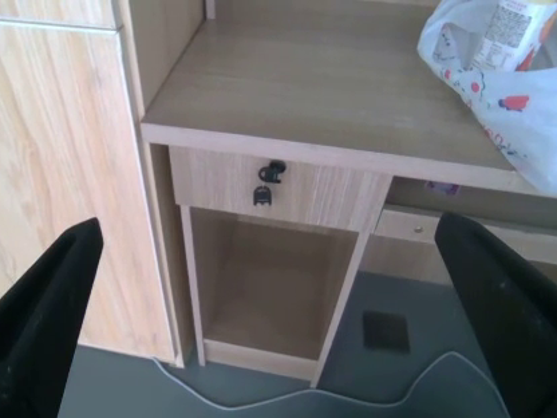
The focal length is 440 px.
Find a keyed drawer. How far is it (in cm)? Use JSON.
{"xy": [326, 196], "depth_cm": 57.0}
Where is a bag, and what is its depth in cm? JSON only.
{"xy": [552, 111], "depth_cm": 41.7}
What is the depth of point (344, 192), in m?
0.559
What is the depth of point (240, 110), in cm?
54.4
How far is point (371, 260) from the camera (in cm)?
118.0
